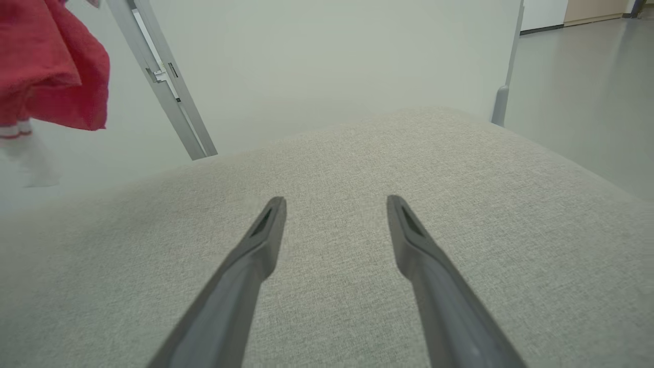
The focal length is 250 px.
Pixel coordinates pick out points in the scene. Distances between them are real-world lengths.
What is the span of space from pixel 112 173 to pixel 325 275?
0.798 metres

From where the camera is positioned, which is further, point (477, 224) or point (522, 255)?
point (477, 224)

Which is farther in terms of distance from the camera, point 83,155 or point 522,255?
point 83,155

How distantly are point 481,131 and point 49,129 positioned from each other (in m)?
0.962

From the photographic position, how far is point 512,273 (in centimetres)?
18.1

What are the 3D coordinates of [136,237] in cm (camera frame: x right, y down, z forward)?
(-20.8, 6.0, 27.1)

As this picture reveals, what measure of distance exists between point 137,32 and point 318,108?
1.516ft

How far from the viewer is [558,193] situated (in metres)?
0.235

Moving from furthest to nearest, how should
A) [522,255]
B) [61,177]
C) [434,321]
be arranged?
[61,177] → [522,255] → [434,321]

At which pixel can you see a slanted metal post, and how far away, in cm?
(163, 86), 62.4 cm

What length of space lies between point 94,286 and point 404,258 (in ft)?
0.939

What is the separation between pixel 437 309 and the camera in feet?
0.206

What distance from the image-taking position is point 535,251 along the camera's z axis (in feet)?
0.628

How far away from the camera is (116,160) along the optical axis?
689mm

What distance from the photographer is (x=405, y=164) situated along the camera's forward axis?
1.006 feet

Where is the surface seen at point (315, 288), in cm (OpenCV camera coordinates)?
(-0.9, 8.1, 19.4)

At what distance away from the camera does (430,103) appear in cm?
79.5

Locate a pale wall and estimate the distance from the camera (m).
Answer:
(332, 62), 0.671 m

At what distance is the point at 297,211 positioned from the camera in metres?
0.265
